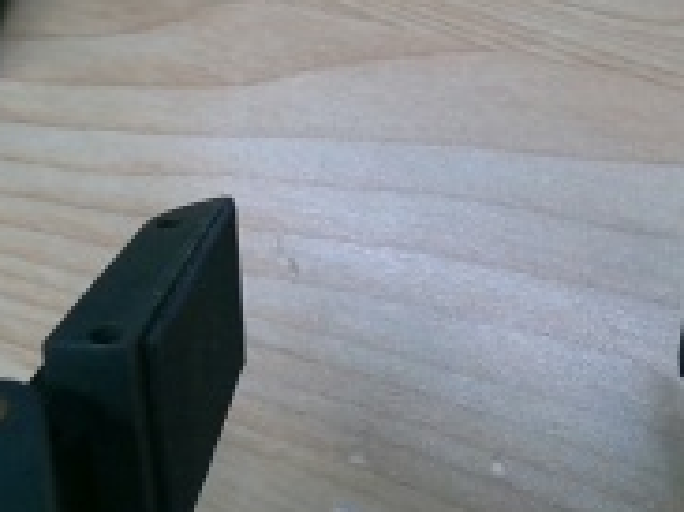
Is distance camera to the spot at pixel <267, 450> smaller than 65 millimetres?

Nope.

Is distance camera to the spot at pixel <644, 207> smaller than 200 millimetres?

Yep.

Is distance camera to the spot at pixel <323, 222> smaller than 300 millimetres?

Yep.

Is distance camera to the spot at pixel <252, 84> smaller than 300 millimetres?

Yep.

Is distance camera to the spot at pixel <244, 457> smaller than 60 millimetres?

Nope.

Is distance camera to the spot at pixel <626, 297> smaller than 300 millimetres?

Yep.

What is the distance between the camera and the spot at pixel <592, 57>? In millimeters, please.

The distance from the camera to the spot at pixel <592, 57> is 143 millimetres.

